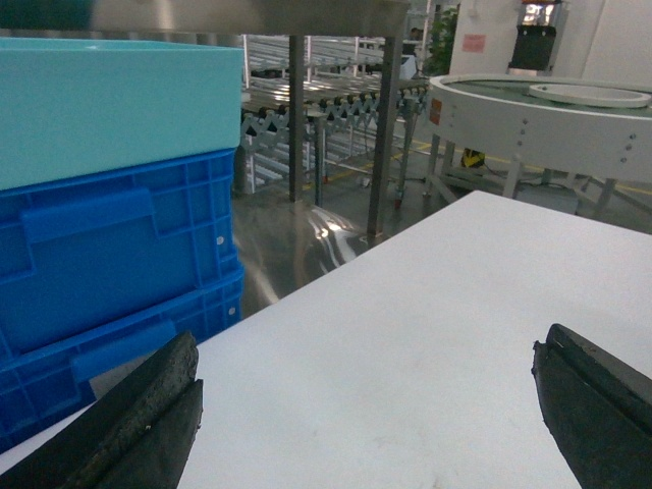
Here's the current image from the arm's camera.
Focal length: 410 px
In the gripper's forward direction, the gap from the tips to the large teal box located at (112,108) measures 29.2 cm.
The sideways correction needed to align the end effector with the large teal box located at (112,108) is 19.8 cm left.
